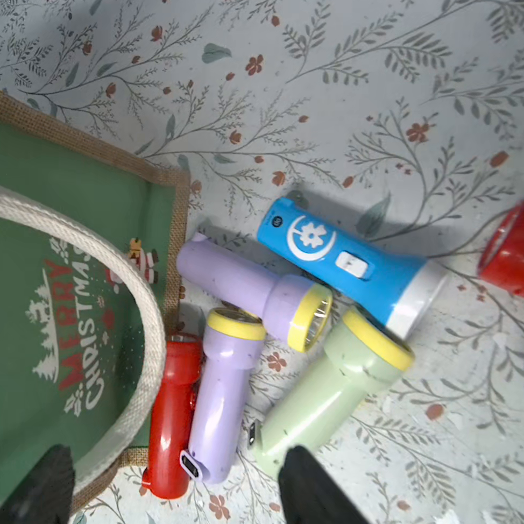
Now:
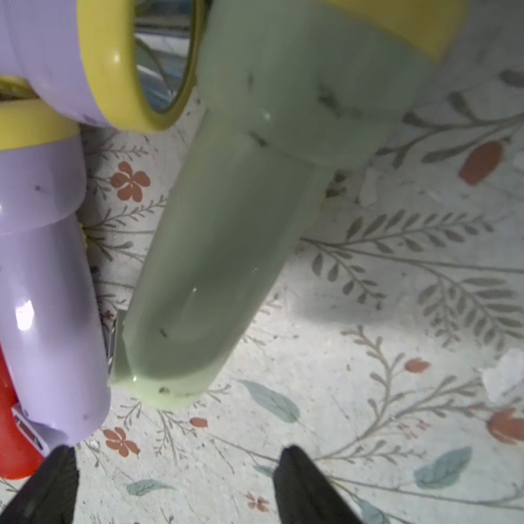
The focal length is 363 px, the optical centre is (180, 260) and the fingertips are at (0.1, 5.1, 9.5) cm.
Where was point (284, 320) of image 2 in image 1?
[337, 457]
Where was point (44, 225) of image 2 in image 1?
[243, 369]
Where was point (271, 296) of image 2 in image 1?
[334, 440]
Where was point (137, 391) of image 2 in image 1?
[259, 460]
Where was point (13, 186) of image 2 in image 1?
[240, 350]
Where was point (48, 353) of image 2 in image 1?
[219, 426]
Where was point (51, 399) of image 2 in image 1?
[211, 450]
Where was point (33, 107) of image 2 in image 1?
[259, 328]
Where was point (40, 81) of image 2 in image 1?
[269, 323]
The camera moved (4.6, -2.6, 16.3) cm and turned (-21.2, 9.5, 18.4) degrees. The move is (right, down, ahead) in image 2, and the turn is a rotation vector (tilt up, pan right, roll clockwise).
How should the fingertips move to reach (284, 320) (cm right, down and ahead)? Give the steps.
Match in image 1: (337, 457)
Lens distortion: small, but non-square pixels can throw off triangulation
Depth ≈ 12.7 cm
Right of the camera = (x − centre x) × depth ÷ focal length = (284 − 180) × 12.7 ÷ 363 = 3.6 cm
Down from the camera = (y − centre y) × depth ÷ focal length = (320 − 260) × 12.7 ÷ 363 = 2.1 cm
Offset = (right, down, depth) − fingertips = (3.6, 2.1, 12.7) − (0.1, 5.1, 9.5) = (3.5, -3.0, 3.2) cm
Is that point where the fingertips would close? no
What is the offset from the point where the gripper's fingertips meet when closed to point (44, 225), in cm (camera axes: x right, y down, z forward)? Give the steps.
Match in image 1: (243, 369)
Lens distortion: small
Corrected for the turn = (243, 369) rotated by (21.2, -9.5, -18.4) degrees = (190, 218)
Disparity in x = 190 − 44 = 146 px
Pixels from centre = 190 − 180 = 10 px
Depth = (focal length × move right − pixels from centre × move ahead) ÷ disparity = (363 × 4.6 − 10 × 16.3) ÷ 146 = (1669.8 − 163) ÷ 146 = 1506.8 ÷ 146 = 10.3 cm
Right of the camera = (x − centre x) × depth ÷ focal length = (44 − 180) × 10.3 ÷ 363 = -3.9 cm
Down from the camera = (y − centre y) × depth ÷ focal length = (225 − 260) × 10.3 ÷ 363 = -1.0 cm
Offset = (right, down, depth) − fingertips = (-3.9, -1.0, 10.3) − (0.1, 5.1, 9.5) = (-4.0, -6.1, 0.8) cm
Is that point where the fingertips would close? no
